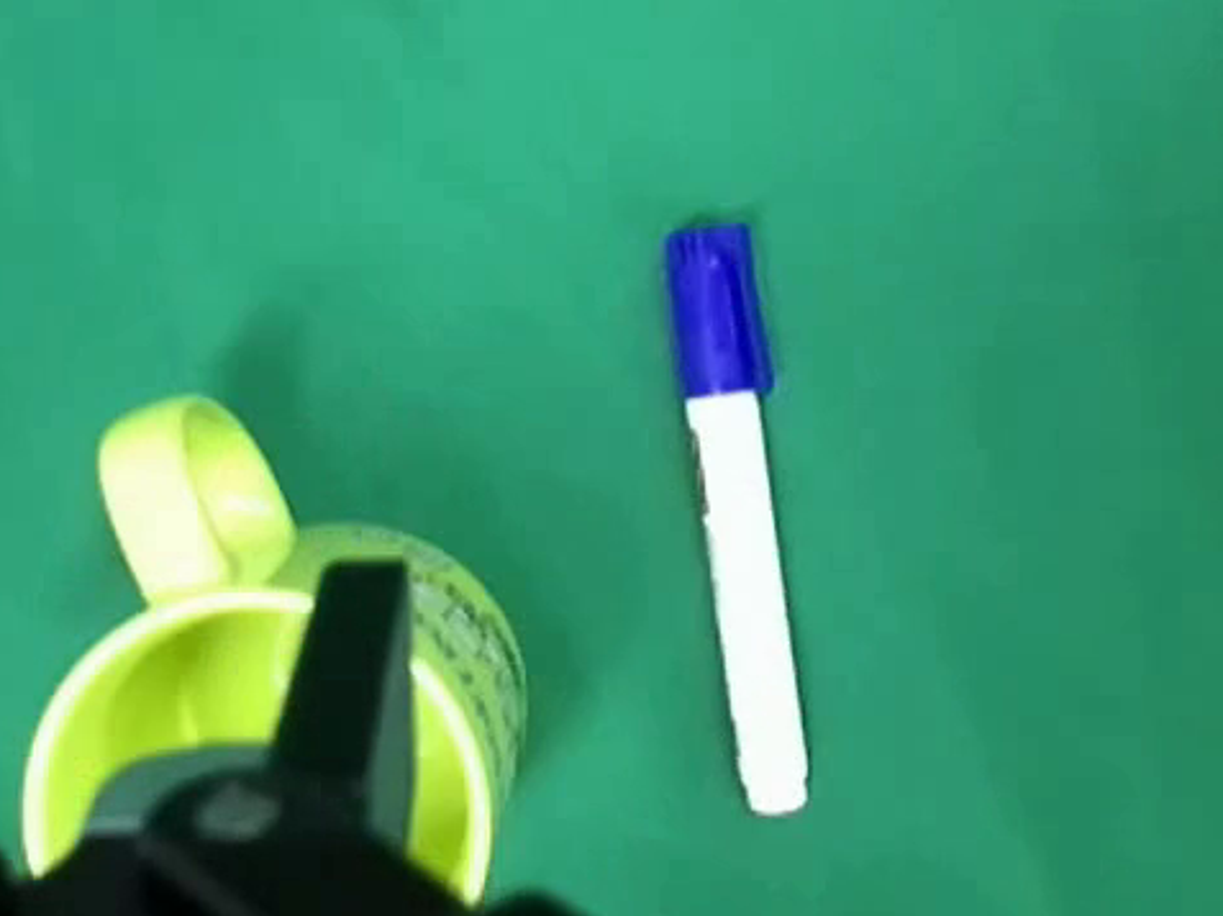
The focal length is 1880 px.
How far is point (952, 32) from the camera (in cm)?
40.9
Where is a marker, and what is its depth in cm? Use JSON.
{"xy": [708, 250], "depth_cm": 40.3}
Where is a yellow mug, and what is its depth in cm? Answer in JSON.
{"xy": [173, 493], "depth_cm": 36.0}
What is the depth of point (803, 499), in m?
0.422
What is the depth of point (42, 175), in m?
0.425
